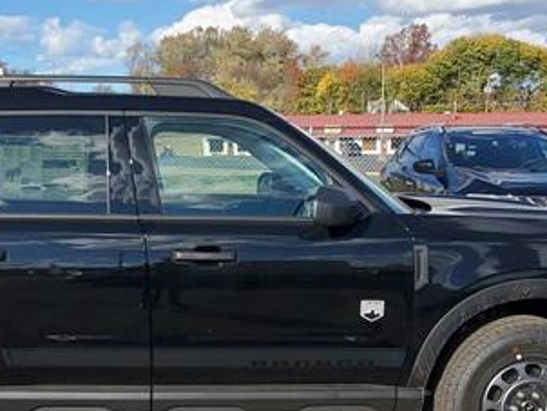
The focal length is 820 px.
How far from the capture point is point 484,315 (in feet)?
13.4

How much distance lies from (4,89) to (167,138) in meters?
0.85

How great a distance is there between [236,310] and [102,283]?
62 centimetres

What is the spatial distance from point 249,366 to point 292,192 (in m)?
0.84

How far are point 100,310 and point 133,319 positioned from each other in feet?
0.50

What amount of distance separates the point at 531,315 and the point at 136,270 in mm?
1926

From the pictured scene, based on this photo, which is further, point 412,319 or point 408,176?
point 408,176

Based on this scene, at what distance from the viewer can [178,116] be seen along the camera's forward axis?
12.9ft

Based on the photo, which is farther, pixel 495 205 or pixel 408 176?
pixel 408 176

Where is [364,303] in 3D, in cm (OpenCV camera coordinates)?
(41, 45, 383)

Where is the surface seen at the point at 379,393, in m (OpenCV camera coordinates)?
(0.49, 0.88, 3.89)

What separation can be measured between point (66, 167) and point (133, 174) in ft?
1.04

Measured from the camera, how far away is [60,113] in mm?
3827

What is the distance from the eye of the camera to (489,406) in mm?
3985

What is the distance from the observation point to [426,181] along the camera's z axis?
959cm

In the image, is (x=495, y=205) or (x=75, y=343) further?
(x=495, y=205)

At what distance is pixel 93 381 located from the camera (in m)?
3.69

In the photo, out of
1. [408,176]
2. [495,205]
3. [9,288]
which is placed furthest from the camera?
[408,176]

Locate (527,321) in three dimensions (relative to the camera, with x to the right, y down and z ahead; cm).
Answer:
(119, 55, 403)

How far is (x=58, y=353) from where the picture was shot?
144 inches

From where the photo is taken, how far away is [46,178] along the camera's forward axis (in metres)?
3.75

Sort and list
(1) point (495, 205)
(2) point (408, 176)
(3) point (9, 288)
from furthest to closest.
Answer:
(2) point (408, 176)
(1) point (495, 205)
(3) point (9, 288)

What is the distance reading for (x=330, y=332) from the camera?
3.82m
